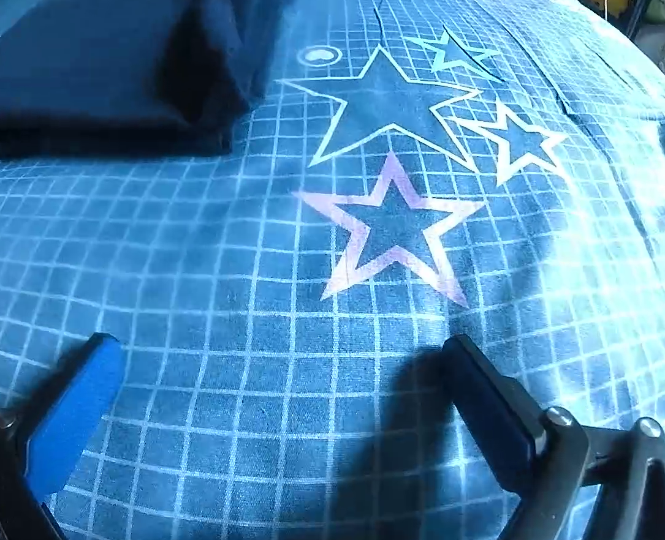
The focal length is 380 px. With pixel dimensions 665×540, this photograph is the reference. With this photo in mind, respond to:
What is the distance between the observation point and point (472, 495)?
0.096m

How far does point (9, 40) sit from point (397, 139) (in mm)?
291

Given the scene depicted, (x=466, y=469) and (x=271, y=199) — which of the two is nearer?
(x=466, y=469)

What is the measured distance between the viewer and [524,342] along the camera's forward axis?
12.2cm

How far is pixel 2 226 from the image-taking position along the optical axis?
12.4 centimetres

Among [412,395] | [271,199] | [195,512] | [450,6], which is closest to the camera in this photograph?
[195,512]

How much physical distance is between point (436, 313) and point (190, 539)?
10.9 cm

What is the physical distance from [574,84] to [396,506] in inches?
11.68

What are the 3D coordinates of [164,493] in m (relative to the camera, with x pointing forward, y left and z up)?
(0.089, 0.047, -0.069)

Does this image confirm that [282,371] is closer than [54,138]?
Yes

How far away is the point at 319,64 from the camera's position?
202mm

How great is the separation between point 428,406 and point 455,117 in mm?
148

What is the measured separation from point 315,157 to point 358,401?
104mm

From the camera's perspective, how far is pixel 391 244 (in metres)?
0.140

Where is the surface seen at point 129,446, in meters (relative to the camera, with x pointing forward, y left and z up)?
(0.094, 0.061, -0.058)

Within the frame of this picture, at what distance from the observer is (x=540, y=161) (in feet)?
0.557

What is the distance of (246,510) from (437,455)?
0.195 ft

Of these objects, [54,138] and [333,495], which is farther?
[54,138]

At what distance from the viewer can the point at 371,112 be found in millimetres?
178

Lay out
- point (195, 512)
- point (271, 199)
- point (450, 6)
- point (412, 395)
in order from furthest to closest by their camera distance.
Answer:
point (450, 6) > point (271, 199) > point (412, 395) > point (195, 512)

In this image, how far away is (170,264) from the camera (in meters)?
0.127

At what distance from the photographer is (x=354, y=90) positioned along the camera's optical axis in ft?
0.617

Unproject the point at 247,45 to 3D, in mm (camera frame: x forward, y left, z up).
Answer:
(165, 42, 117)
